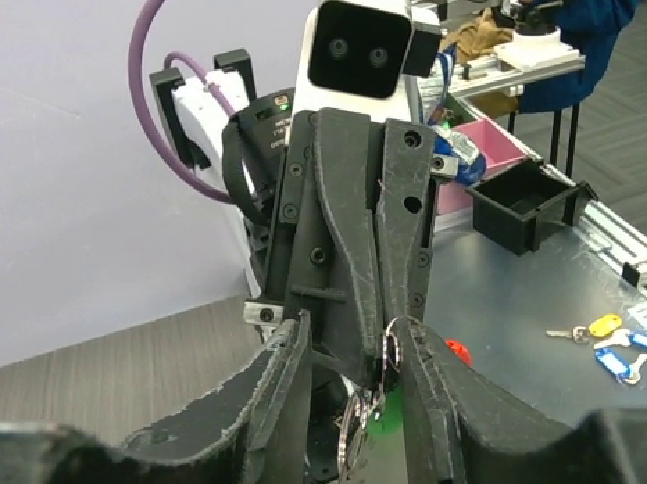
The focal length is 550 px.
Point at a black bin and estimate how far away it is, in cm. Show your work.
Position in the image: (501, 215)
Opposite edges: (506, 169), (551, 234)
Span in the image = sqrt((551 - 506)^2 + (234 - 169)^2) = 79 px
True span: about 12.7 cm
Depth = focal length * true span / span in the image = 550 * 12.7 / 79 = 88.4 cm
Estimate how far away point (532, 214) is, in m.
0.78
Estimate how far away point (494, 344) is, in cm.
70.3
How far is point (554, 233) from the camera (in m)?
0.86
